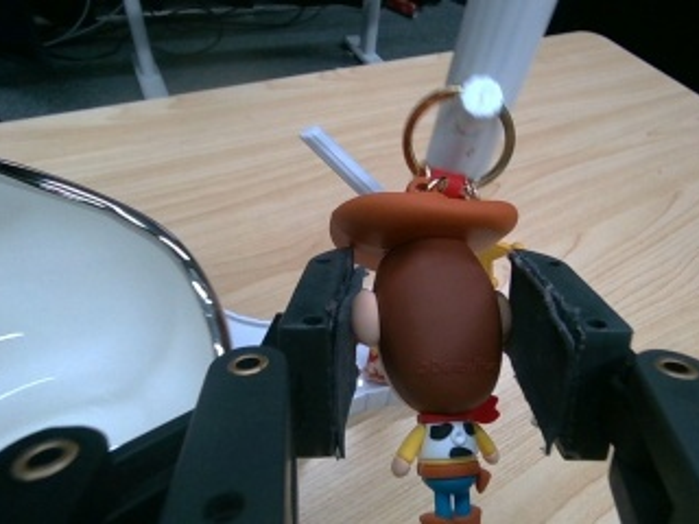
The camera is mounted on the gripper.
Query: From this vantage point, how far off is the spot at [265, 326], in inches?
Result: 8.7 in, roughly.
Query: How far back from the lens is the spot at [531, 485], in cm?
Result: Depth: 19.5 cm.
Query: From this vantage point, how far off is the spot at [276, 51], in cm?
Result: I'd say 178.4 cm.
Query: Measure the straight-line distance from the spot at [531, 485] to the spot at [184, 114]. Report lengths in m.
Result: Approximately 0.314 m.
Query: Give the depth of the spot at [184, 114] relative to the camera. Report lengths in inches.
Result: I'd say 13.5 in.
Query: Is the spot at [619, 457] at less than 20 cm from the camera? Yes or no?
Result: Yes.
